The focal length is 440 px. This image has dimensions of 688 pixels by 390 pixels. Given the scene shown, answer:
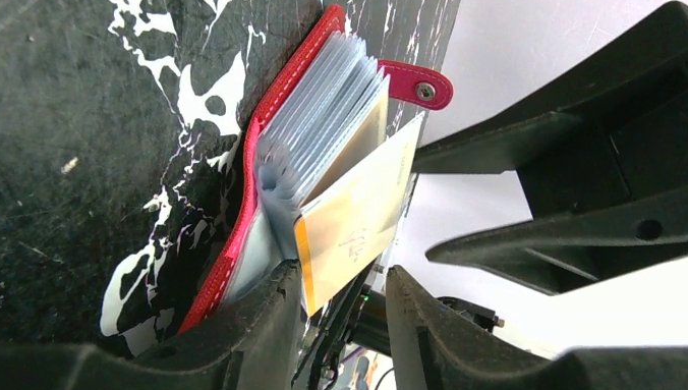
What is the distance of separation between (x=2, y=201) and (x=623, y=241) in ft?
0.623

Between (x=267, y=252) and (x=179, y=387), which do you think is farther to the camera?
(x=267, y=252)

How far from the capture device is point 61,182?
0.243 ft

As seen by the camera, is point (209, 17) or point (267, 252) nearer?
point (209, 17)

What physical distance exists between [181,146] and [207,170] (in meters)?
0.015

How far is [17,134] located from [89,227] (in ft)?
0.078

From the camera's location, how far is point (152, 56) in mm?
85

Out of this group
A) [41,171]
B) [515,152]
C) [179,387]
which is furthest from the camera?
[515,152]

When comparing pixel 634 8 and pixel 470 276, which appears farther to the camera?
pixel 470 276

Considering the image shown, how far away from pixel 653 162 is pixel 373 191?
5.06 inches

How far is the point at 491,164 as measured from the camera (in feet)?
0.681

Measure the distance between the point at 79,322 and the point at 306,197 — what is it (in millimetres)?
62

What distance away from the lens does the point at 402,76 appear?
178 millimetres

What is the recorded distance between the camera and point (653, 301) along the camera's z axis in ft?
2.090

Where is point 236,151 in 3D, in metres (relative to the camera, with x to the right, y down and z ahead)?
(-0.031, -0.013, 0.129)

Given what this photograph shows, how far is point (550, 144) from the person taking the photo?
20.3cm

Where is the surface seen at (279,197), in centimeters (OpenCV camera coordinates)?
(-1.8, 0.1, 12.2)

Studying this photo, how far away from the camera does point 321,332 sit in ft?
1.217

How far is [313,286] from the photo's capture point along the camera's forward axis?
161 mm

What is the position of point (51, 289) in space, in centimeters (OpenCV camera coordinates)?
(-5.3, 1.7, 7.9)

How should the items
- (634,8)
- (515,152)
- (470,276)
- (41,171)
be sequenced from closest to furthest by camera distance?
(41,171) < (515,152) < (634,8) < (470,276)

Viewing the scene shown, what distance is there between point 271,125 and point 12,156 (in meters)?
0.074

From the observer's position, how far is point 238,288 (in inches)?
4.86
